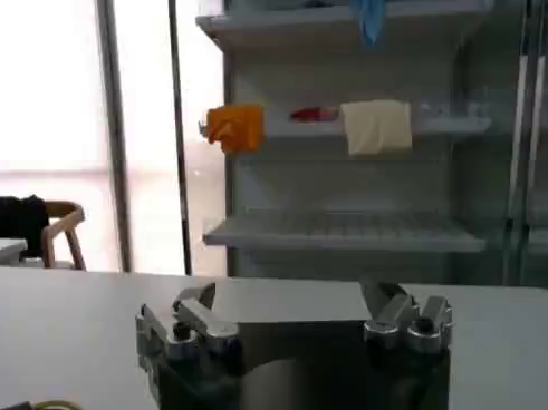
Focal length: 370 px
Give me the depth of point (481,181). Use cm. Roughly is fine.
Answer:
About 118 cm
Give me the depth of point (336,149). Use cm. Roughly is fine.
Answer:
About 149 cm
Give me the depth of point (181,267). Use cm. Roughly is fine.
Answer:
About 198 cm
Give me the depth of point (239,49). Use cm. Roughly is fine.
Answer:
About 147 cm
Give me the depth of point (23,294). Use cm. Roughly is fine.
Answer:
About 63 cm
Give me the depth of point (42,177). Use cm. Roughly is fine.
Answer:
About 210 cm
